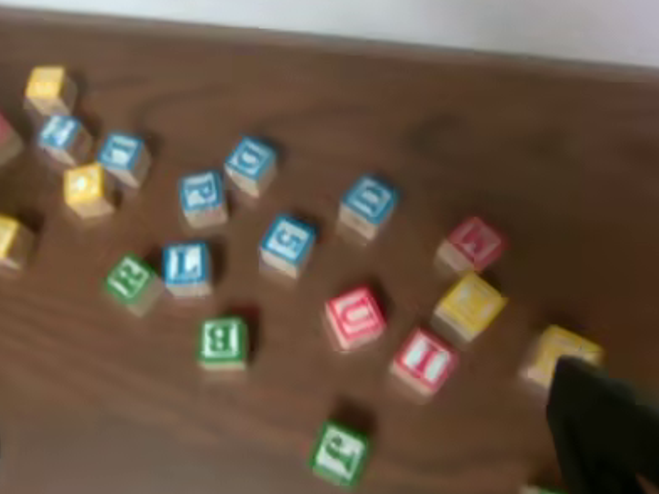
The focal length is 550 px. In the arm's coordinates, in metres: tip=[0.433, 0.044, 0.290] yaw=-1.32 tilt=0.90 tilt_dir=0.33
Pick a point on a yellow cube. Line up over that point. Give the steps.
Yellow cube: pixel (469, 306)
Going straight down, the gripper lands at: (301, 475)
Offset right in the image: about 0.114 m
Offset up in the image: about 0.098 m
Image right, in the arm's axes = (cos(yaw), sin(yaw)) = (cos(-1.32), sin(-1.32)) = (0.248, -0.969)
Image up, in the arm's axes = (-sin(yaw), cos(yaw)) = (0.969, 0.248)
Move = offset right * image right + offset up * image up = 0.114 * (0.248, -0.969) + 0.098 * (0.969, 0.248) = (0.123, -0.086) m
New position = tip + move = (0.433, 0.044) + (0.123, -0.086) = (0.556, -0.042) m
Length of the move = sqrt(0.123^2 + (-0.086)^2) = 0.150 m
Lined up before the move (within 0.02 m)? 0.150 >= 0.02, so no
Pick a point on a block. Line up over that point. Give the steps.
Block: pixel (338, 456)
Going straight down, the gripper lands at: (301, 475)
Offset right in the image: about 0.024 m
Offset up in the image: about 0.010 m
Image right, in the arm's axes = (cos(yaw), sin(yaw)) = (cos(-1.32), sin(-1.32)) = (0.248, -0.969)
Image up, in the arm's axes = (-sin(yaw), cos(yaw)) = (0.969, 0.248)
Move = offset right * image right + offset up * image up = 0.024 * (0.248, -0.969) + 0.010 * (0.969, 0.248) = (0.016, -0.021) m
New position = tip + move = (0.433, 0.044) + (0.016, -0.021) = (0.449, 0.023) m
Length of the move = sqrt(0.016^2 + (-0.021)^2) = 0.026 m
Lined up before the move (within 0.02 m)? 0.026 >= 0.02, so no
